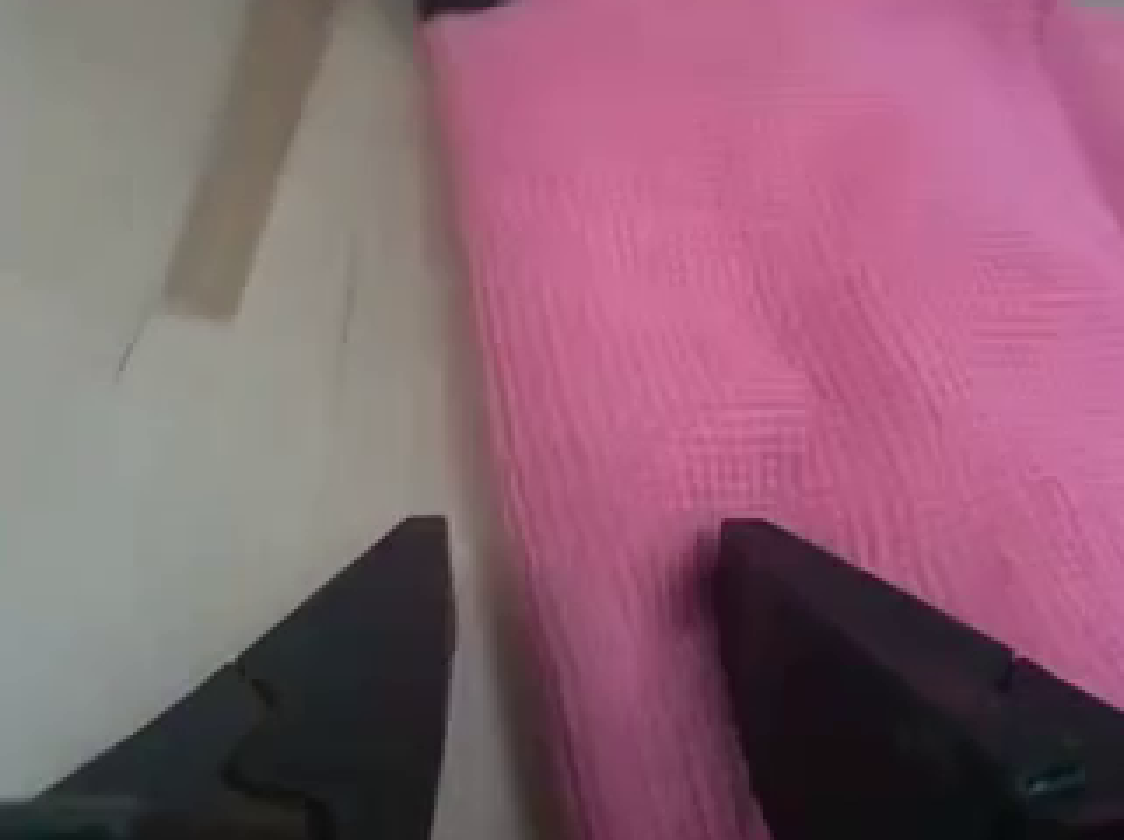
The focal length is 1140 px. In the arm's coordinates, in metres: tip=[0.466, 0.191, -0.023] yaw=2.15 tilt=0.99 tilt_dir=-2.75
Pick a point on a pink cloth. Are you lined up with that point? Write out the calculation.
Pink cloth: at (926, 323)
Going straight down, the gripper lands at: (575, 566)
Error right in the image: about 0.044 m
Error up in the image: about 0.034 m
Image right, in the arm's axes = (cos(yaw), sin(yaw)) = (cos(2.15), sin(2.15)) = (-0.547, 0.837)
Image up, in the arm's axes = (-sin(yaw), cos(yaw)) = (-0.837, -0.547)
Move = error right * image right + error up * image up = 0.044 * (-0.547, 0.837) + 0.034 * (-0.837, -0.547) = (-0.053, 0.018) m
New position = tip + move = (0.466, 0.191) + (-0.053, 0.018) = (0.413, 0.209) m
Length of the move = sqrt((-0.053)^2 + 0.018^2) = 0.056 m
Lined up (within 0.02 m)? 0.056 >= 0.02, so no
